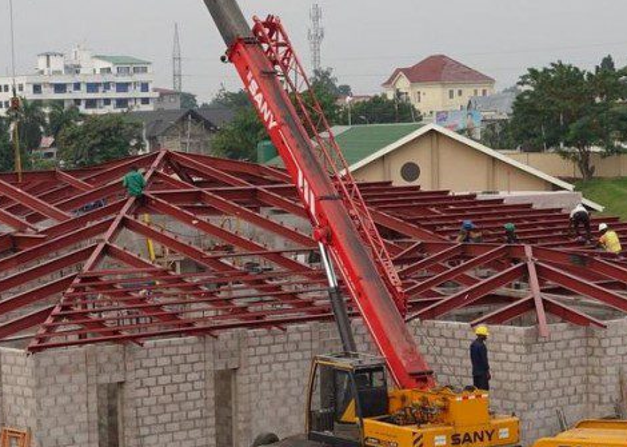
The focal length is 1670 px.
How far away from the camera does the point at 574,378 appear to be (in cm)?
2853

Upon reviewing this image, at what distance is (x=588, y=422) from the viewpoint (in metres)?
25.2

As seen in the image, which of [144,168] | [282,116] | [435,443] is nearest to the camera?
[435,443]

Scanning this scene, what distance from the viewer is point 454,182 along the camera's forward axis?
64.7m

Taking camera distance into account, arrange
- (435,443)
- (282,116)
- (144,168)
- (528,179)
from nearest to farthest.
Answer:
(435,443)
(282,116)
(144,168)
(528,179)

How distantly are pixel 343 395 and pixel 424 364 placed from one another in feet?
5.44

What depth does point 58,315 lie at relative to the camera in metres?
27.4

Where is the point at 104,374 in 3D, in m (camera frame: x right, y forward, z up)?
(-3.37, 26.97, -2.44)

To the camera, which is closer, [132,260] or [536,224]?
[132,260]

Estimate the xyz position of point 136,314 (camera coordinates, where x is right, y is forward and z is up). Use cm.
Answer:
(-299, 2820, -153)

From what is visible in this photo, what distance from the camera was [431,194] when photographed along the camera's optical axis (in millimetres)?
44448

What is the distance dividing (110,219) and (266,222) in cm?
368

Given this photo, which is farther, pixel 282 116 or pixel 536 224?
pixel 536 224

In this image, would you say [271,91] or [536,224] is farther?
[536,224]

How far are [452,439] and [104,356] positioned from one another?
19.8 feet

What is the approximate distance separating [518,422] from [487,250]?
838cm

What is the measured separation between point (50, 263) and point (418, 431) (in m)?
9.27

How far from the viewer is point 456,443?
961 inches

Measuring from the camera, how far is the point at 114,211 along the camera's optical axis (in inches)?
1319

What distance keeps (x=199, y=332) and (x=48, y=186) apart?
13.8 meters

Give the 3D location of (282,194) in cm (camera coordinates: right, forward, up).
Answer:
(-70, 3716, 65)

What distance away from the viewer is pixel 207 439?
28240mm

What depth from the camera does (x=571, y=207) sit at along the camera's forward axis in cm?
6054
